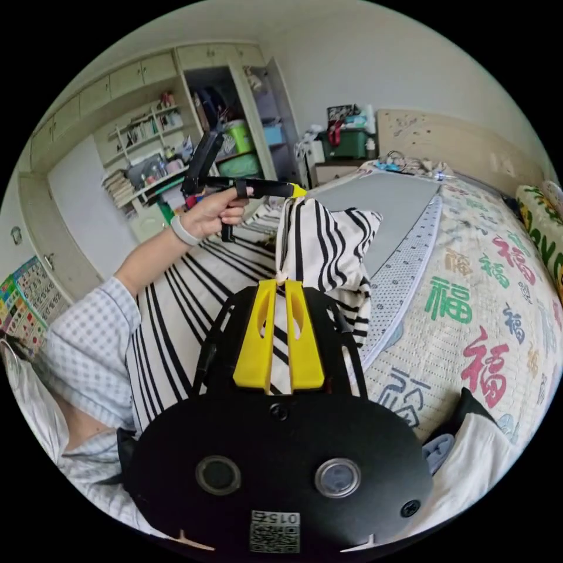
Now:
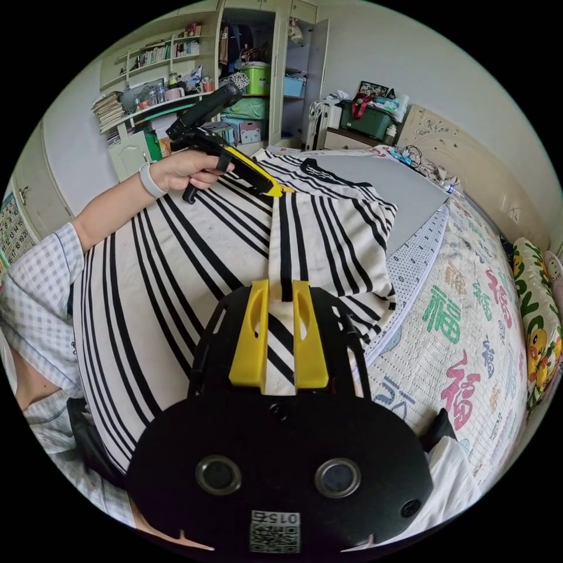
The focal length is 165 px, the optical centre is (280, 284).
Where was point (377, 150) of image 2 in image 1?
[363, 169]
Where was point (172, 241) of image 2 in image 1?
[206, 296]
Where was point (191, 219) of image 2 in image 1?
[217, 277]
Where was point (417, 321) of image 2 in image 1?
[419, 314]
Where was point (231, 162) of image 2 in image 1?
moved
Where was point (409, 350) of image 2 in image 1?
[414, 341]
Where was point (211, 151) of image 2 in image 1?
moved
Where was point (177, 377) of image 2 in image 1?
hidden
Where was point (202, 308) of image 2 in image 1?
hidden
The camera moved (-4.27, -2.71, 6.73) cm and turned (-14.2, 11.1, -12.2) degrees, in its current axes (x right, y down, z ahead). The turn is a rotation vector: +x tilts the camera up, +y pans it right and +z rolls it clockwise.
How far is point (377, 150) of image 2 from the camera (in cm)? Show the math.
Same point in image 1: (363, 169)
Lens distortion: too large to triangulate
Depth ≈ 99.1 cm
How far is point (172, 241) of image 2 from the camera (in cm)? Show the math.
Same point in image 1: (206, 296)
Lens distortion: too large to triangulate
Depth ≈ 25.1 cm
